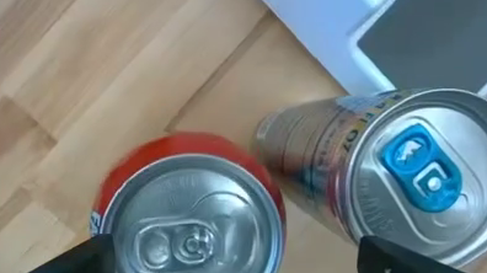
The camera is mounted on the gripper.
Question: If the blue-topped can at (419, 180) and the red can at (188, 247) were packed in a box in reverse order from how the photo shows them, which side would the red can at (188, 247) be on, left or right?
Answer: right

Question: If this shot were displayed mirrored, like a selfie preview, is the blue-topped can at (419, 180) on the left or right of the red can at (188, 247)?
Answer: left

